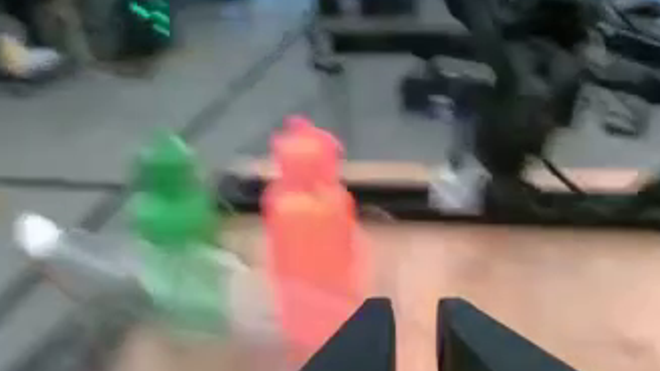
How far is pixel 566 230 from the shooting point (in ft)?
2.529

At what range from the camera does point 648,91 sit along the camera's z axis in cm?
52.6

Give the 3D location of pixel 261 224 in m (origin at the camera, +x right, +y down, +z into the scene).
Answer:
(-0.084, 0.049, 0.813)

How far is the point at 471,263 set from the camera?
0.717 metres

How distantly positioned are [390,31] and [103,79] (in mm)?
3860

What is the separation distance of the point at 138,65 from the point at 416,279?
4.480m

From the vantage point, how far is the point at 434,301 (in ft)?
2.154

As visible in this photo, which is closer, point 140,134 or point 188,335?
point 188,335

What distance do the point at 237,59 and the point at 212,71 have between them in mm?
302

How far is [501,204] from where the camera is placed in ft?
2.575

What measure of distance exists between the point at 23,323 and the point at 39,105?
2338mm

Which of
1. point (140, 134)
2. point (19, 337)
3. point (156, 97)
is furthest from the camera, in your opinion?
point (156, 97)

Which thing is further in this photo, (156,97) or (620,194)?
(156,97)

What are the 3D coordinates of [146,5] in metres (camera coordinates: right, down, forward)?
(-1.312, -1.292, 4.766)

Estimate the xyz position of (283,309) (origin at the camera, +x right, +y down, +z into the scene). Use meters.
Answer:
(-0.037, 0.100, 0.523)

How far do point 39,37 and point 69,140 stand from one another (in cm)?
141.2

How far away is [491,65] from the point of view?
0.566 metres

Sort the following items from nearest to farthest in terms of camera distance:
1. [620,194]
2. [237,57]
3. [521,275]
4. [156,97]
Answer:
[521,275], [620,194], [156,97], [237,57]

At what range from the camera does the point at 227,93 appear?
411.1 centimetres

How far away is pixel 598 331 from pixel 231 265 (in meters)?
0.346

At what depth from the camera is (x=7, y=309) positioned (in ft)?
7.294

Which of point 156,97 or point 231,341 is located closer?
point 231,341

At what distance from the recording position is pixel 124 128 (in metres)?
3.699
